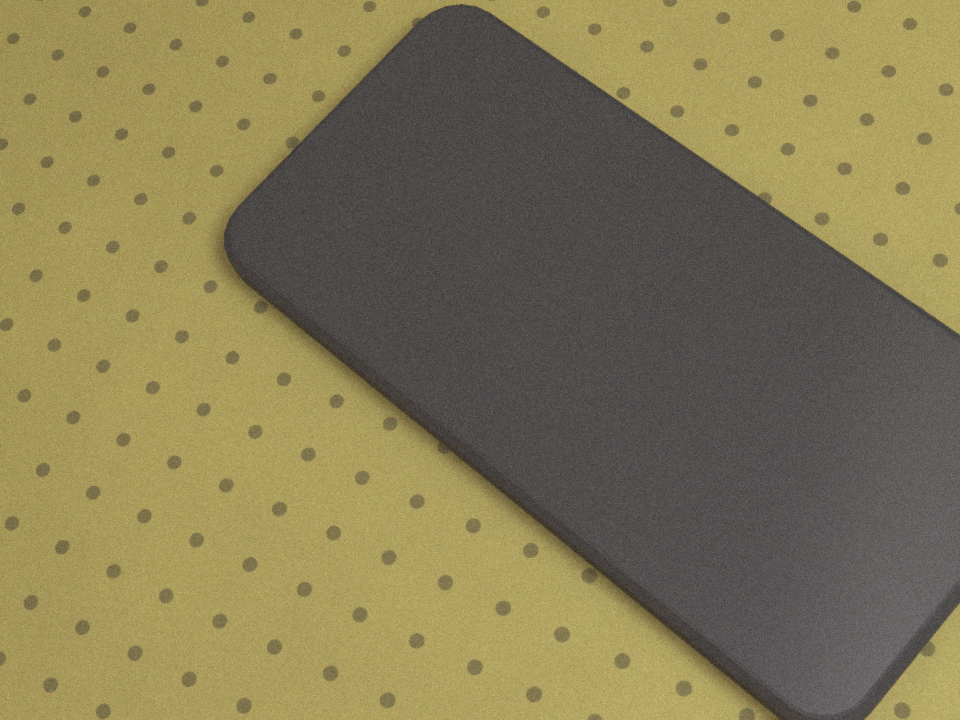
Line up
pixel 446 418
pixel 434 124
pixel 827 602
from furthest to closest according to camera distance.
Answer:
pixel 434 124
pixel 446 418
pixel 827 602

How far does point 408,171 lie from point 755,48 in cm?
7.1

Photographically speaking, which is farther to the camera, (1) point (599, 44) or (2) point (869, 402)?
(1) point (599, 44)

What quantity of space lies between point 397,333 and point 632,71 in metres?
0.071

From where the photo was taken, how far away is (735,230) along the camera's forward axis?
302mm

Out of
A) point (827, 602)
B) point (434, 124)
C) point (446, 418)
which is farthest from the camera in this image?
point (434, 124)

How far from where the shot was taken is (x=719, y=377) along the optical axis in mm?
292

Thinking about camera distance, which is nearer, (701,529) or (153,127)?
(701,529)

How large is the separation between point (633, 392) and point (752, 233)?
0.036 meters

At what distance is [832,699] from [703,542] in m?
0.032

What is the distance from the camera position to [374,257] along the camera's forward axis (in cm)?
31.0

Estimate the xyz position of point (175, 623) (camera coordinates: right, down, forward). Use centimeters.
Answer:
(-5.3, 4.6, 29.7)

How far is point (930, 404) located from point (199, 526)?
0.128 m

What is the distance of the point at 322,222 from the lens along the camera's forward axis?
0.314m

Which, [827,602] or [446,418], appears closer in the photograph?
[827,602]

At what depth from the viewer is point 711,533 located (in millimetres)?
281

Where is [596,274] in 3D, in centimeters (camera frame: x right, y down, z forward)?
(2.1, -1.5, 30.2)

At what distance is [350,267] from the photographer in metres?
0.309

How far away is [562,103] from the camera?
316 millimetres

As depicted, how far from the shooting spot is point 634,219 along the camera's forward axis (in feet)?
1.001

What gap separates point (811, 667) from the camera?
0.889ft

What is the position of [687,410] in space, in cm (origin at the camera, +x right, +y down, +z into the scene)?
(3.5, 0.9, 29.0)

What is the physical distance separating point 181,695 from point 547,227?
0.341ft
